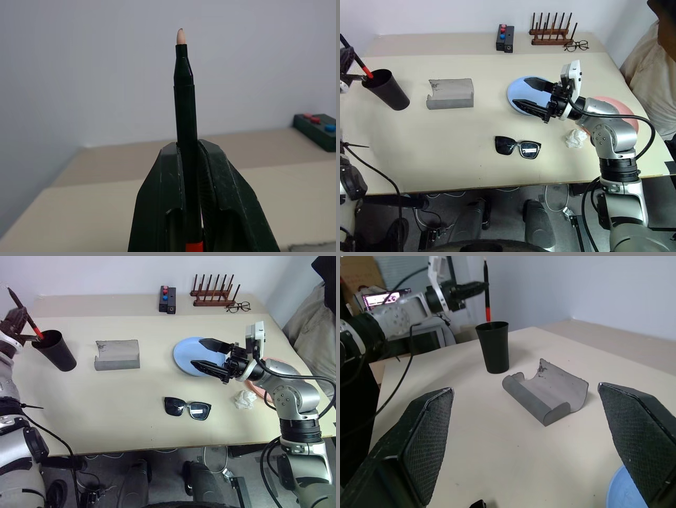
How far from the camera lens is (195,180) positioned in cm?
9.4

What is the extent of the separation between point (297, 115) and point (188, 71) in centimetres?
62.3

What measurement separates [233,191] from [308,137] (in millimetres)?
587

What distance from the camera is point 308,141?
1.714 feet

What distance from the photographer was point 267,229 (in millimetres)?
56

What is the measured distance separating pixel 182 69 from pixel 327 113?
69.5 centimetres

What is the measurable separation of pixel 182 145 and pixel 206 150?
0.016 m

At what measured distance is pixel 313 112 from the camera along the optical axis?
0.603m

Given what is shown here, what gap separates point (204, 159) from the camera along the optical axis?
78mm

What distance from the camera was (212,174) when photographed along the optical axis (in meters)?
0.068

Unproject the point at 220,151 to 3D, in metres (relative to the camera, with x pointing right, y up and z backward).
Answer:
(0.020, -0.009, -0.082)

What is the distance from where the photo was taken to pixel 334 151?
1.515 feet

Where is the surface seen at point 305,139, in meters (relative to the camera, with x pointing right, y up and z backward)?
(0.358, -0.030, -0.533)

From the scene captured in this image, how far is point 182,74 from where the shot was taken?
0.093 meters

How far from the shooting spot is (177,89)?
94mm

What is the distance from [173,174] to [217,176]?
1.5cm

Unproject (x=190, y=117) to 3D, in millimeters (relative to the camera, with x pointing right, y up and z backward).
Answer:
(10, 5, -94)
